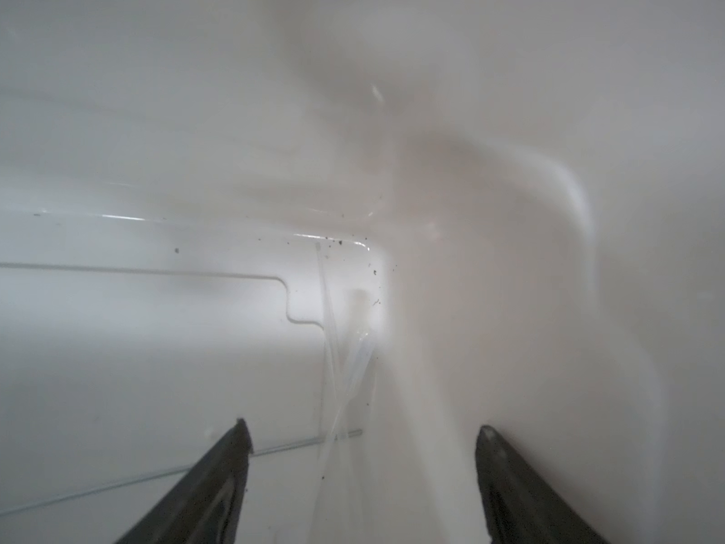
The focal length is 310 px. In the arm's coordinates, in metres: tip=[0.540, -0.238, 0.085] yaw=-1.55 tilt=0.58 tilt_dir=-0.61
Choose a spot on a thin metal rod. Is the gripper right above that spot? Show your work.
Thin metal rod: at (313, 440)
Going straight down, the gripper lands at: (314, 380)
Error right in the image ~ 0.000 m
Error up in the image ~ -0.029 m
Image right, in the arm's axes = (cos(yaw), sin(yaw)) = (cos(-1.55), sin(-1.55)) = (0.021, -1.000)
Image up, in the arm's axes = (-sin(yaw), cos(yaw)) = (1.000, 0.021)
Move = error right * image right + error up * image up = 0.000 * (0.021, -1.000) + (-0.029) * (1.000, 0.021) = (-0.029, -0.001) m
Target = tip + move = (0.540, -0.238) + (-0.029, -0.001) = (0.511, -0.239) m
Distance to move = sqrt((-0.029)**2 + (-0.001)**2) = 0.029 m
Lined up (within 0.02 m)? 0.029 >= 0.02, so no
